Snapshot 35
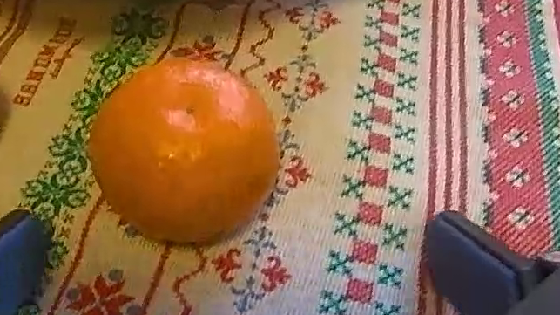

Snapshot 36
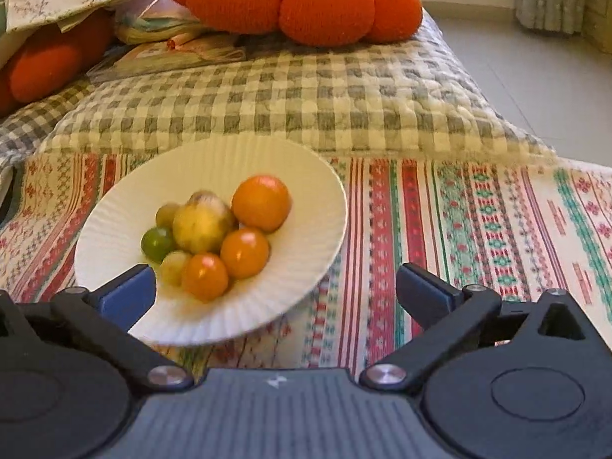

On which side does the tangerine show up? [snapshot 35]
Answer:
Left.
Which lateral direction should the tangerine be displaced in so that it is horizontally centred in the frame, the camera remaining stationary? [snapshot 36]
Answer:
Right.
